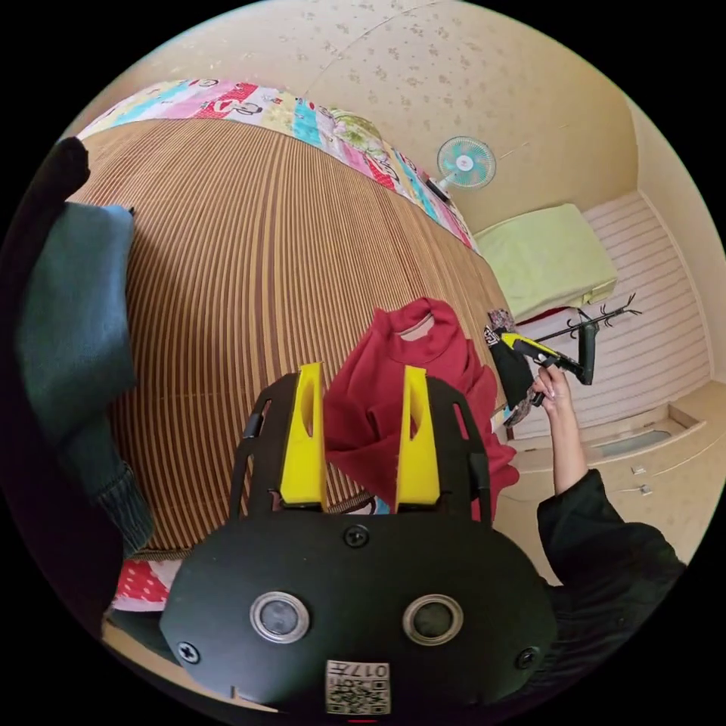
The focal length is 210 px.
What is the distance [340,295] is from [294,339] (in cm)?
12.4

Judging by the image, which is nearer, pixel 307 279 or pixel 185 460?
pixel 185 460

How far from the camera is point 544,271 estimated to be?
1.60 metres

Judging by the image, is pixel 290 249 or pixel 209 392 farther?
pixel 290 249

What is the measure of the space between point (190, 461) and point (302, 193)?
1.724 ft

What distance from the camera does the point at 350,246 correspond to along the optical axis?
1.331 feet

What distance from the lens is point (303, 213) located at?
0.35 metres

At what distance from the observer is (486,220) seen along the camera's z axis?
1762mm

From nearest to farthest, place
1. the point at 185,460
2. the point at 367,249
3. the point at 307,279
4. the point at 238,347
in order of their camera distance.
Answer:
1. the point at 185,460
2. the point at 238,347
3. the point at 307,279
4. the point at 367,249

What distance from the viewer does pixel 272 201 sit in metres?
0.31

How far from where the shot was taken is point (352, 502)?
26.3 centimetres

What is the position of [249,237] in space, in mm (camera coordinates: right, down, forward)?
(-178, -206, 264)

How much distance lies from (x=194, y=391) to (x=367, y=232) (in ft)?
1.63

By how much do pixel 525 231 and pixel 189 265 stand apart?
2.79 m

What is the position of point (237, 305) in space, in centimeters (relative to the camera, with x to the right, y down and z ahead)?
(-16.1, -8.3, 23.5)

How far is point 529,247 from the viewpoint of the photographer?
1638mm

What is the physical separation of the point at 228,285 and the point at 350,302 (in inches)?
7.83

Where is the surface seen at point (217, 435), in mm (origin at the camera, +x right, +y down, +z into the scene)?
(-155, 67, 188)

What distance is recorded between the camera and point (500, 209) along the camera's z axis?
1.57m

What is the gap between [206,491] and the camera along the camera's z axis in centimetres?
16.2

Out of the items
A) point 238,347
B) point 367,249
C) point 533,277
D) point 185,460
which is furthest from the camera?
point 533,277

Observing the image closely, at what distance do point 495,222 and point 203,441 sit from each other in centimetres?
287.4
